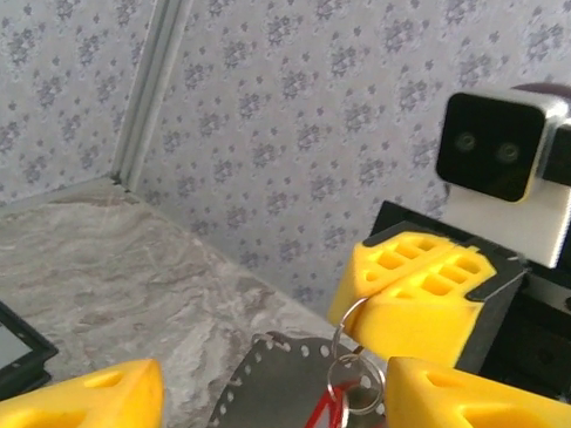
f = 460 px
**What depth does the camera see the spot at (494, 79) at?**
Roughly 24.9 in.

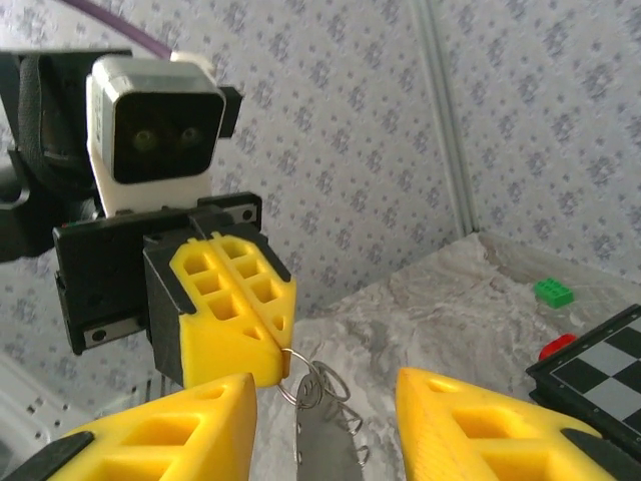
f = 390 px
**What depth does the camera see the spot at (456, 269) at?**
Roughly 30.3 in.

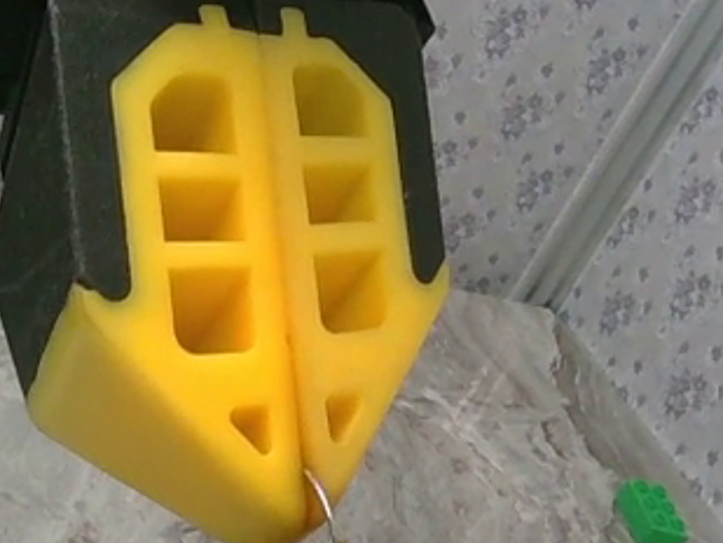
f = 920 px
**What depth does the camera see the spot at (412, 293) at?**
Roughly 4.8 in.

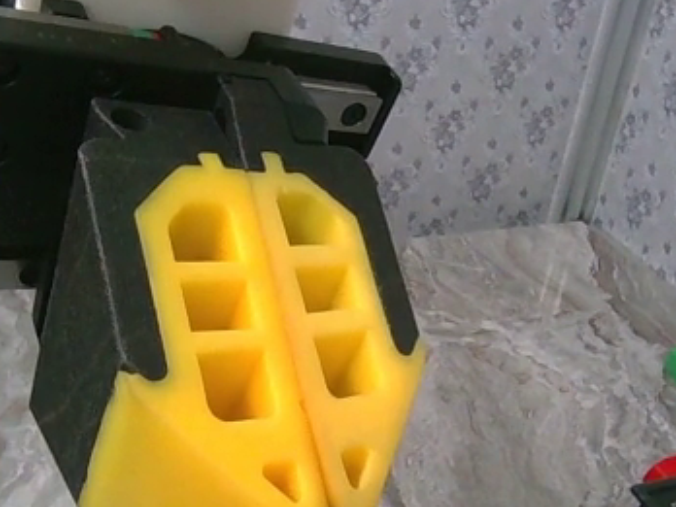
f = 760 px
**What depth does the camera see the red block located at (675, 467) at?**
Roughly 20.1 in.

